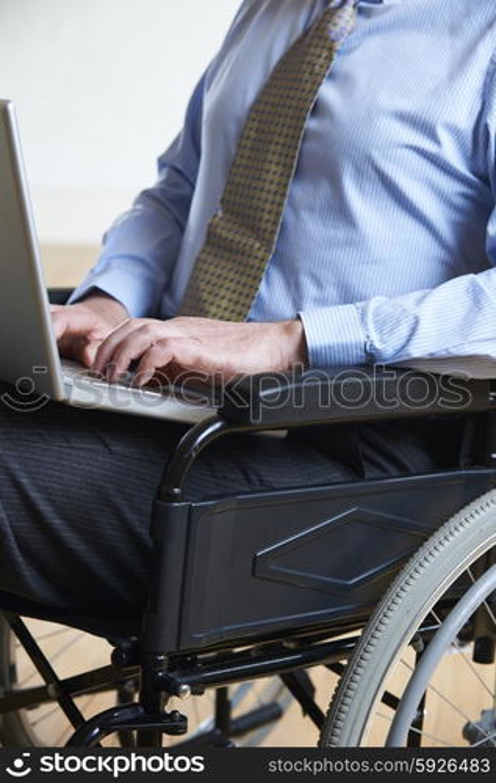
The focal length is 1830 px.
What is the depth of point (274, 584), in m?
1.766
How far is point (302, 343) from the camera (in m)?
1.866
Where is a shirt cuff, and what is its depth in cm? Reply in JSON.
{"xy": [121, 290], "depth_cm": 222.0}
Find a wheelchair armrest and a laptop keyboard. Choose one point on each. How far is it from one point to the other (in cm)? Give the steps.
Wheelchair armrest: pixel (351, 396), depth: about 172.5 cm
Laptop keyboard: pixel (129, 384), depth: about 178.2 cm
Difference across the image: about 21.3 cm
Depth difference = 178.2 - 172.5 = 5.7 cm
Total distance = sqrt(difference across the image^2 + depth difference^2) = sqrt(21.3^2 + 5.7^2) = 22.0 cm
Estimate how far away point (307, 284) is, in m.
1.999
